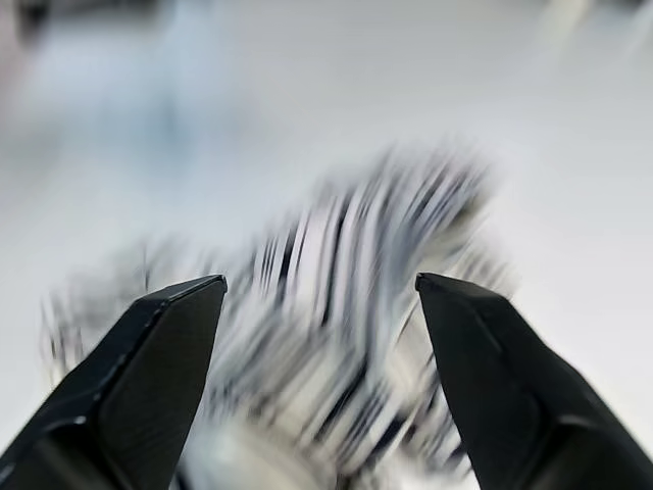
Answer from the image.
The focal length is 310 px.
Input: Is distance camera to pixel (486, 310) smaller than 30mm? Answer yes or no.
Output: No.
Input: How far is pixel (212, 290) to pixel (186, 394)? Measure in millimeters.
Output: My estimate is 31mm.
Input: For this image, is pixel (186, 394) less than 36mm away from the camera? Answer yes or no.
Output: No.
